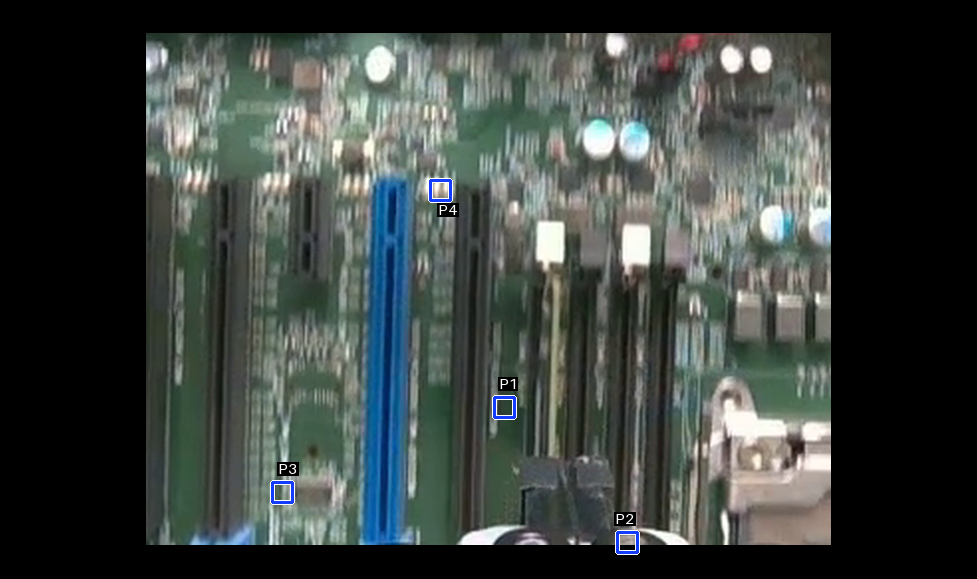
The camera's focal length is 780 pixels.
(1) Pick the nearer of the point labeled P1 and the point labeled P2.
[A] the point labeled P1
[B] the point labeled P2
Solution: B
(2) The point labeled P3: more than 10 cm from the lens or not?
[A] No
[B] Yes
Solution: B
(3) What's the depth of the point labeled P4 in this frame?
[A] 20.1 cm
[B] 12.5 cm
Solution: A
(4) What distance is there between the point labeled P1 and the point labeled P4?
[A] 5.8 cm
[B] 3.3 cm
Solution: A
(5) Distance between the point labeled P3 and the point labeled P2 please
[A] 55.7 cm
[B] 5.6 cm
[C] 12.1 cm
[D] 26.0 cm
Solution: C
